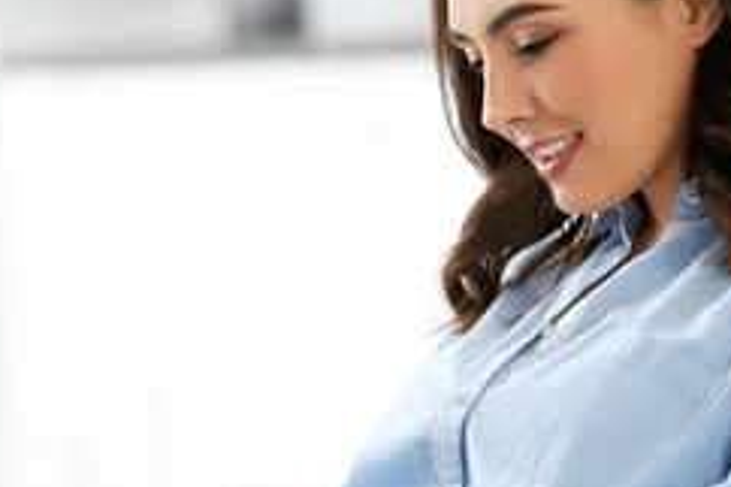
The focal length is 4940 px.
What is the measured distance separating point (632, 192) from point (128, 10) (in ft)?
13.3

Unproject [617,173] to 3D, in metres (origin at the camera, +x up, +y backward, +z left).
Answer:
(0.04, -3.20, -0.16)

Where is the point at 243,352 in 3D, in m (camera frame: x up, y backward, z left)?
(-0.14, -6.25, 0.15)

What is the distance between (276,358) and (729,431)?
10.7 feet

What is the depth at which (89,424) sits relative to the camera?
639 centimetres

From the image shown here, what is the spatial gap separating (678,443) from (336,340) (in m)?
3.17

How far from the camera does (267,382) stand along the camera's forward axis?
6.22 metres

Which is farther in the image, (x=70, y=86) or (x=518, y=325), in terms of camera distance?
(x=70, y=86)

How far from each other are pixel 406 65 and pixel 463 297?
2.50 meters

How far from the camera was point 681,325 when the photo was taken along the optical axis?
3.08 metres

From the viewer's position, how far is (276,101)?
6.21 metres

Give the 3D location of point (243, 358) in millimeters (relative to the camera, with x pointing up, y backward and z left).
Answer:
(-145, -6247, 155)

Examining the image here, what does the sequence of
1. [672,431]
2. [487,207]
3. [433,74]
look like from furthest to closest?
[433,74]
[487,207]
[672,431]

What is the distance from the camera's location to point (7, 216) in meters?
6.45

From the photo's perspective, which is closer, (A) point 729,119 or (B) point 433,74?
(A) point 729,119

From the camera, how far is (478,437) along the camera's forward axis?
319cm

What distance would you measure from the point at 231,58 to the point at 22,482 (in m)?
0.66

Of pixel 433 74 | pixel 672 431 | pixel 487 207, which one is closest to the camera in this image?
pixel 672 431

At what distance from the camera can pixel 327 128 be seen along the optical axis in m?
6.16

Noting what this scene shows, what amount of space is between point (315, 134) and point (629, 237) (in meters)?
2.82

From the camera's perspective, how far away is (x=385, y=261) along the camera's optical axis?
6067 millimetres

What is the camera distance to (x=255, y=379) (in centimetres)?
623

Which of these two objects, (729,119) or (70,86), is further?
(70,86)
